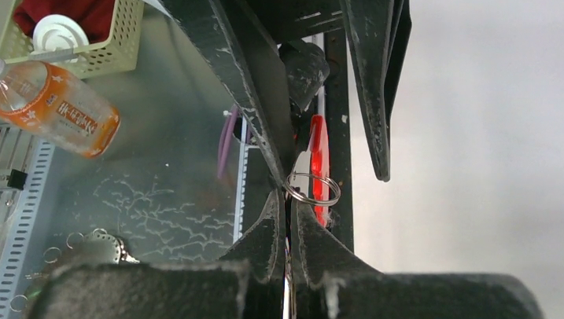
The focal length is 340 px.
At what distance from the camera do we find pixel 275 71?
0.493 feet

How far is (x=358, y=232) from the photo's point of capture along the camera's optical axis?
1.481ft

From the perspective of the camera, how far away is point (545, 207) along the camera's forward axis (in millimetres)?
414

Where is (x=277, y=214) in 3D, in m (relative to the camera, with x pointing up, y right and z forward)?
(-0.018, -0.001, 0.112)

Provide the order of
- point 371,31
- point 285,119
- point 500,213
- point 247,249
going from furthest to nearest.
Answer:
point 500,213, point 285,119, point 371,31, point 247,249

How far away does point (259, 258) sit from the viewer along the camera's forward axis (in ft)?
0.26

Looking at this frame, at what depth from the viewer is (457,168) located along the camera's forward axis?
0.45 metres

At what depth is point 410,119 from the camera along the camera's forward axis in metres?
0.49

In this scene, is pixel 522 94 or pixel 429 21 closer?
pixel 522 94

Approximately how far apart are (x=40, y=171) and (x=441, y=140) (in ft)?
2.10

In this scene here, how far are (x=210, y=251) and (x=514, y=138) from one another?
1.461ft

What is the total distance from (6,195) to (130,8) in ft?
1.25

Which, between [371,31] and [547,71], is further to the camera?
[547,71]

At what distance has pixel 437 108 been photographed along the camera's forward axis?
48.7 cm

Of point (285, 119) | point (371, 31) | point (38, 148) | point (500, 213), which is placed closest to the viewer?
point (371, 31)

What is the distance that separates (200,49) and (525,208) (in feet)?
1.51

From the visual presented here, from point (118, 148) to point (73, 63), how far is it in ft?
0.54

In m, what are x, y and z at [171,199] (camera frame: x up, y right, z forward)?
(-0.060, -0.165, 0.510)

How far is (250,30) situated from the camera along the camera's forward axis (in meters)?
0.13

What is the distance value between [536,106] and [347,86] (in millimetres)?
267

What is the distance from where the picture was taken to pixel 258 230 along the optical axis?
0.10 m

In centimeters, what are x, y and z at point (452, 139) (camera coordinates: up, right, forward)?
(2.8, 24.0, 46.8)

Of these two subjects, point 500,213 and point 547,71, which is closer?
point 500,213
